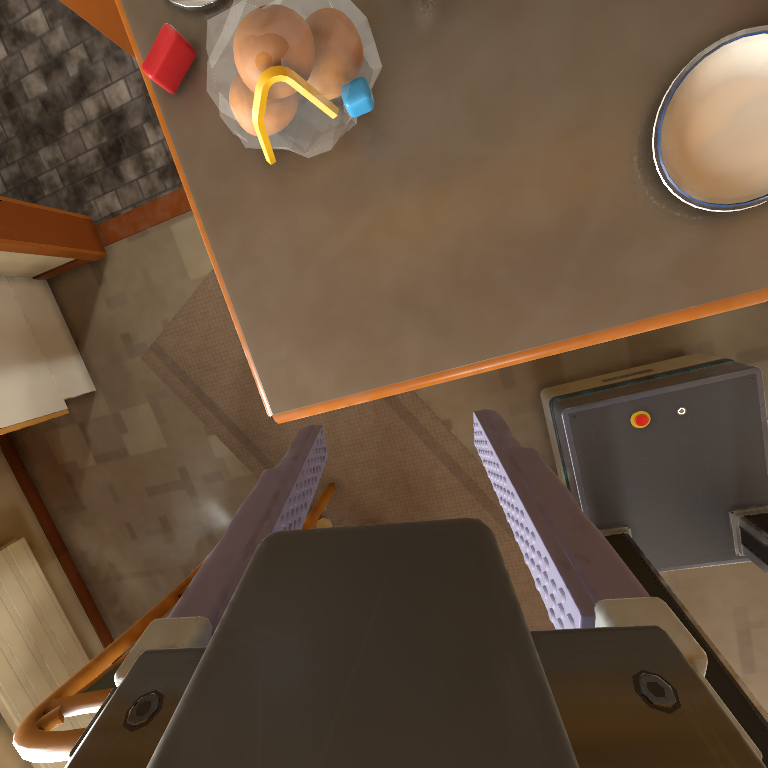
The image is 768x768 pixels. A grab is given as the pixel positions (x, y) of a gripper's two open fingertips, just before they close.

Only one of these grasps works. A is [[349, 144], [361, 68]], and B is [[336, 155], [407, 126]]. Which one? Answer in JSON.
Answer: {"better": "A", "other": "misses"}

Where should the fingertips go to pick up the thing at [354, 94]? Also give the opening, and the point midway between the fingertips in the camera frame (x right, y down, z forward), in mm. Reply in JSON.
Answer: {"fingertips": [[340, 121], [385, 92]], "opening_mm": 47, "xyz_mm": [-20, -253, 332]}

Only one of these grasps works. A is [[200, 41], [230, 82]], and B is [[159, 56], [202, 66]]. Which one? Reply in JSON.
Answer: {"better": "B", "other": "finger_hits_object"}

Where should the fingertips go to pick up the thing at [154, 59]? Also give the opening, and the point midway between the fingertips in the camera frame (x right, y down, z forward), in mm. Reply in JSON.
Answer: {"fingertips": [[157, 98], [197, 31]], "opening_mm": 76, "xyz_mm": [-212, -325, 370]}

